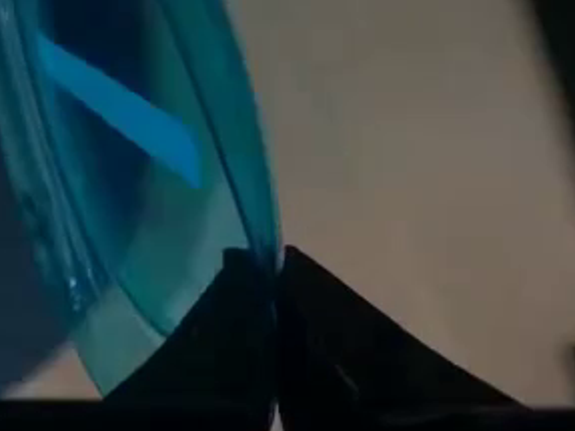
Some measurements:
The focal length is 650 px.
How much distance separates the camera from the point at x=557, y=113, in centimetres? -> Roughly 21.8cm.
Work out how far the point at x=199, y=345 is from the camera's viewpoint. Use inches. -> I'd say 2.8in.
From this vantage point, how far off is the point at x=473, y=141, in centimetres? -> I'd estimate 22.5cm.
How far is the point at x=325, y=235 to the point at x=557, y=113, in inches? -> Estimated: 3.5in.
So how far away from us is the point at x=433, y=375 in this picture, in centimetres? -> Roughly 6.7cm.
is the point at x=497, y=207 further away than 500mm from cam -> no
